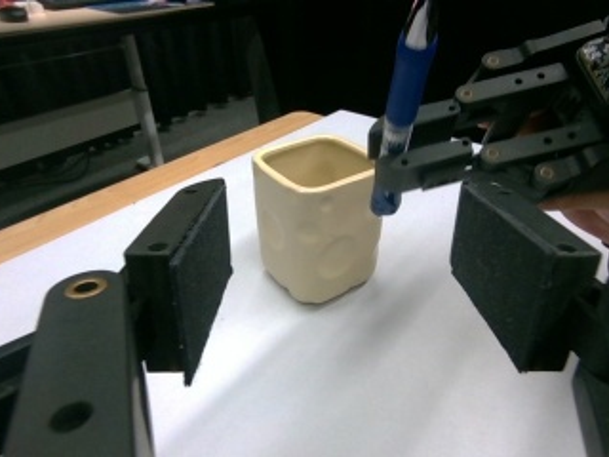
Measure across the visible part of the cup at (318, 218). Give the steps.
True size ≈ 13.2 cm
Opposite edges: (308, 137), (329, 299)
Size in pixels = sqrt((329 - 308)^2 + (299 - 137)^2) = 163 px
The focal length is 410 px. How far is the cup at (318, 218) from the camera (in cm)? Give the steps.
Depth = focal length * true size / size in pixels = 410 * 13.2 / 163 = 33.2 cm
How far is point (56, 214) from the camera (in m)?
0.483
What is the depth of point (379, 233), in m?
0.322
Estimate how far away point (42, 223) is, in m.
0.464
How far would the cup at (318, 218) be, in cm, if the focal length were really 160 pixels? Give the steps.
Depth = focal length * true size / size in pixels = 160 * 13.2 / 163 = 13.0 cm
